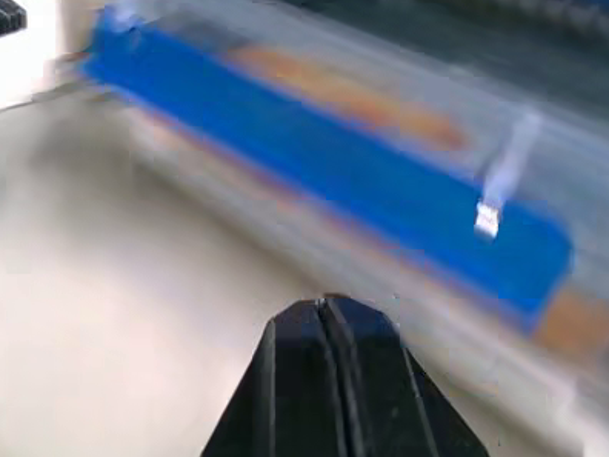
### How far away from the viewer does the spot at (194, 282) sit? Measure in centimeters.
I'd say 21.5 cm.

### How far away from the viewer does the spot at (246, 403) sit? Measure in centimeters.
I'd say 6.7 cm.

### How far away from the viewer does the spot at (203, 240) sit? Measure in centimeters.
I'd say 23.4 cm.

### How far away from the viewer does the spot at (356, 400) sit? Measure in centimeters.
I'd say 6.5 cm.

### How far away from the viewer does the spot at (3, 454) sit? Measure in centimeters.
I'd say 15.6 cm.

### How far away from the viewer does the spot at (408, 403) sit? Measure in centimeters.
I'd say 6.5 cm.

